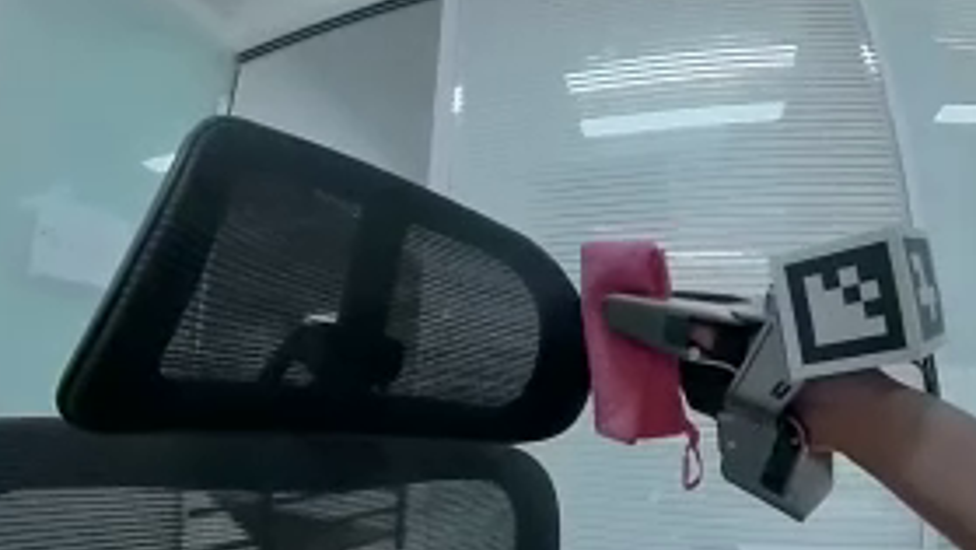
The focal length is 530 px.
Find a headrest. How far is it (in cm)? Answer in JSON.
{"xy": [295, 285], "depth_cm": 27.8}
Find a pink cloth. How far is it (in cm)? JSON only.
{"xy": [638, 387], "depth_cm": 34.3}
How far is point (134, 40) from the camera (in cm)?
142.0
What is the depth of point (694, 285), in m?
1.09
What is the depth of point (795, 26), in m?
1.04
